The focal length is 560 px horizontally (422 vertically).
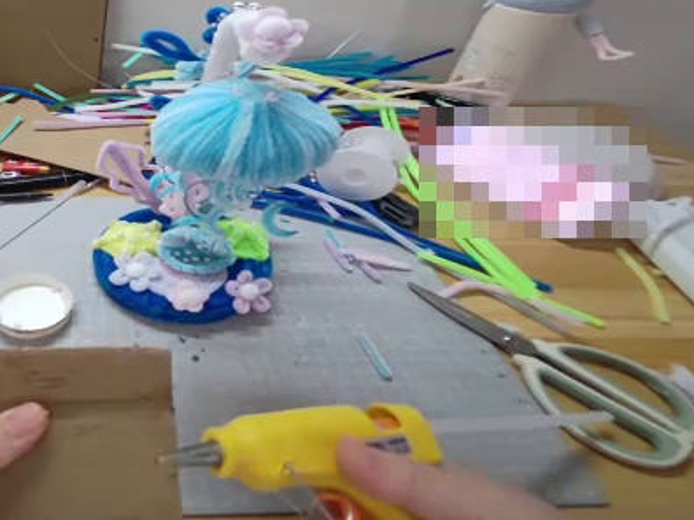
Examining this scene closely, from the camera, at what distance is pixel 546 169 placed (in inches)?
26.86

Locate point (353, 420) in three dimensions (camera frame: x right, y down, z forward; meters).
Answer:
(-0.002, 0.081, 0.264)

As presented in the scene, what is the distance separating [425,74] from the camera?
68.3cm

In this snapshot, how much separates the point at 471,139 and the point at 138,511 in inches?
22.57

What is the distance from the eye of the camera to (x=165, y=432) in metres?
0.227

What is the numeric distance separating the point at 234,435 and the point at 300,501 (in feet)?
0.181

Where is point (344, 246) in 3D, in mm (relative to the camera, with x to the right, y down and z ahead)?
(-3, -15, 492)

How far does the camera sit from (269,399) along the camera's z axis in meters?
0.376

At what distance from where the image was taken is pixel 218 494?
248 mm

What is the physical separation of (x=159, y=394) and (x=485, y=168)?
53.8cm

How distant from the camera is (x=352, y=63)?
64.2 cm

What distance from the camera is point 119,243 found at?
1.273 ft

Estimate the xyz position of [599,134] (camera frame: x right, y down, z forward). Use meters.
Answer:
(0.236, -0.173, 0.676)

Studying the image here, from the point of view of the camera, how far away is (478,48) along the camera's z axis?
651mm

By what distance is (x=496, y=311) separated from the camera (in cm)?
49.7
